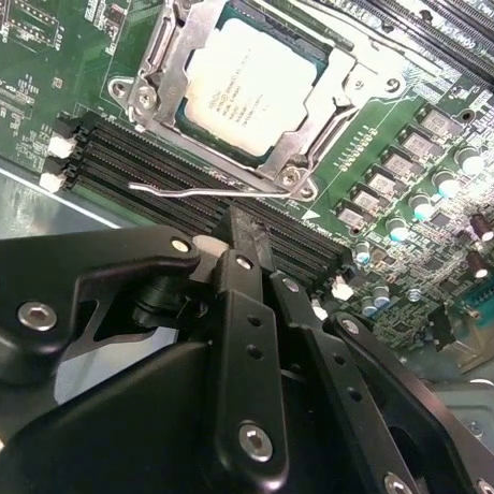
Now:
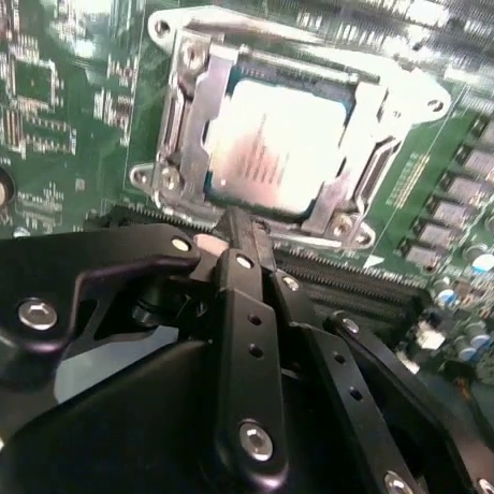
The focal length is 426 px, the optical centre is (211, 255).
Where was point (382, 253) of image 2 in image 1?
[320, 210]
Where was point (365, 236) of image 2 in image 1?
[309, 191]
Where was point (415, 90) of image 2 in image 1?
[379, 67]
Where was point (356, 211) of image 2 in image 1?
[306, 165]
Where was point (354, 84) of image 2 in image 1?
[330, 48]
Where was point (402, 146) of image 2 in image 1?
[357, 115]
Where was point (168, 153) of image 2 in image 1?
[149, 71]
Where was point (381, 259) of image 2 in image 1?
[318, 214]
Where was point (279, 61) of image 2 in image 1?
[270, 9]
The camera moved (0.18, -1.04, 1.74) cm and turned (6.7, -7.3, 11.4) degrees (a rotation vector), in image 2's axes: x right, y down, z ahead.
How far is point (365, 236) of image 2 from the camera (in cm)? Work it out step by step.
Same point in image 1: (309, 191)
Lens distortion: small
Without the rotation = (309, 191) rotated by (-6.7, 7.3, -11.4) degrees = (356, 216)
Parallax in y = 216 - 236 = -20 px
Pixels from centre = 216 - 255 = -39 px
Depth = (focal length · move down - pixels from centre · move ahead) / parallax = (426 · (-1.04) - (-39) · 1.74) / (-20) = (-443.04 - (-67.86)) / (-20) = -375.18 / (-20) = 18.8 cm
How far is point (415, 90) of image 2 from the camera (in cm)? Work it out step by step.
Same point in image 1: (379, 67)
Lens distortion: small
Without the rotation = (379, 67) rotated by (-6.7, 7.3, -11.4) degrees = (398, 81)
Parallax in x = 398 - 415 = -17 px
Pixels from centre = 398 - 211 = 187 px
Depth = (focal length · move right - pixels from centre · move ahead) / parallax = (426 · 0.18 - 187 · 1.74) / (-17) = (76.68 - 325.38) / (-17) = -248.7 / (-17) = 14.6 cm
